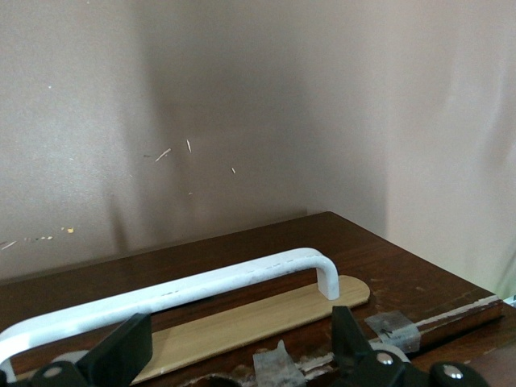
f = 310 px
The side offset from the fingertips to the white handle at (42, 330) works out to 3in to the left.
